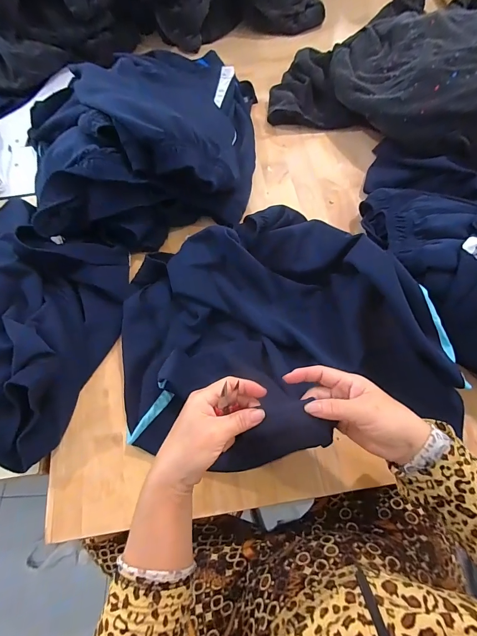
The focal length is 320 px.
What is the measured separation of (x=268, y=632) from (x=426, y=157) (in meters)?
0.713

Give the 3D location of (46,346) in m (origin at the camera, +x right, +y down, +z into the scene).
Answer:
(-0.269, 0.039, 0.443)

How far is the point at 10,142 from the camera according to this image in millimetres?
733

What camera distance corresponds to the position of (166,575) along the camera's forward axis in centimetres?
28.8

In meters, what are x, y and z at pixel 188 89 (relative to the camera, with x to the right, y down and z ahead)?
(-0.098, -0.450, 0.621)

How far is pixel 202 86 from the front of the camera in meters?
0.663

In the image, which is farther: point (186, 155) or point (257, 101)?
point (257, 101)

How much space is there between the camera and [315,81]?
68.9 cm

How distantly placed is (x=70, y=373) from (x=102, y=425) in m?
0.088

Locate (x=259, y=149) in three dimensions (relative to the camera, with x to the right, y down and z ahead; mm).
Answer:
(44, -355, 667)

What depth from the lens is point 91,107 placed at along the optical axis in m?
0.519

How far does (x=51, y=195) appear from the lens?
49.2cm

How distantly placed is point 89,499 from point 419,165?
0.752m

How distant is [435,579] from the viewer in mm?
362

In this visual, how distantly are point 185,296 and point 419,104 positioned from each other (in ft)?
1.686

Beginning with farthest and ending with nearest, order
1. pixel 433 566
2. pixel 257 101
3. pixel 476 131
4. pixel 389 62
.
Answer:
pixel 257 101 → pixel 389 62 → pixel 476 131 → pixel 433 566

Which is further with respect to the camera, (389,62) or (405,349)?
(389,62)

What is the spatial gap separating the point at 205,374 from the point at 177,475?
0.163m

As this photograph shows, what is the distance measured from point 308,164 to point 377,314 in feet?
1.249

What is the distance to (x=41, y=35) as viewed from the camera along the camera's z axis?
785 millimetres

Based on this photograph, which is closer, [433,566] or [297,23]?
[433,566]

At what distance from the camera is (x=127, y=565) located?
0.287 m

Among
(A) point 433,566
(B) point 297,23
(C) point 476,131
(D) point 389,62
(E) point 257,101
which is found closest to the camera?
(A) point 433,566
